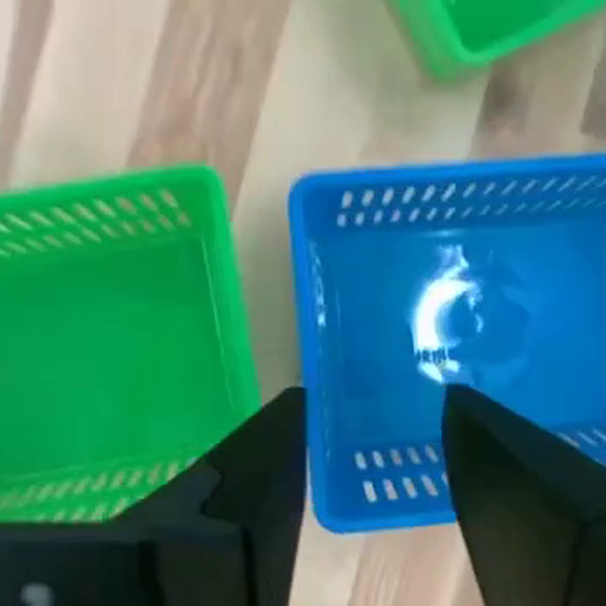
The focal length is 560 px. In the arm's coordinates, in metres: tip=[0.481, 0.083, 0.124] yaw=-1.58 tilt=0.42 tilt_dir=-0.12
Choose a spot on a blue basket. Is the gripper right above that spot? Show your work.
Blue basket: pixel (535, 329)
Spot straight below the gripper: (331, 373)
Offset right in the image ≈ 0.091 m
Offset up in the image ≈ 0.019 m
Image right, in the arm's axes = (cos(yaw), sin(yaw)) = (cos(-1.58), sin(-1.58)) = (-0.009, -1.000)
Image up, in the arm's axes = (-sin(yaw), cos(yaw)) = (1.000, -0.009)
Move = offset right × image right + offset up × image up = 0.091 × (-0.009, -1.000) + 0.019 × (1.000, -0.009) = (0.018, -0.091) m
New position = tip + move = (0.481, 0.083) + (0.018, -0.091) = (0.499, -0.008) m
Length of the move = √(0.018² + (-0.091)²) = 0.093 m
Lined up (within 0.02 m)? 0.093 ≥ 0.02, so no
